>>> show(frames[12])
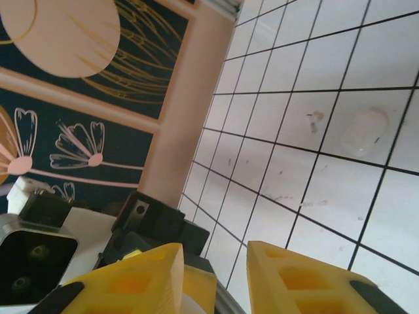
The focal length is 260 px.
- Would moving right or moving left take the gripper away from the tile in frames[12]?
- left
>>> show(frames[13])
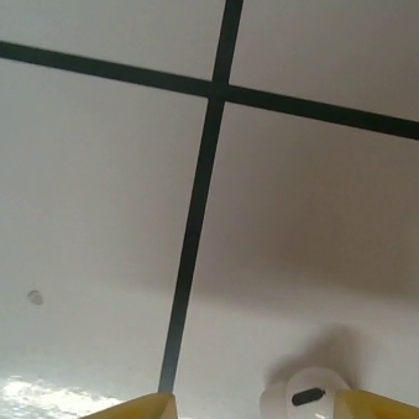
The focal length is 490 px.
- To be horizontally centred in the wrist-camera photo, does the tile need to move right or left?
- right
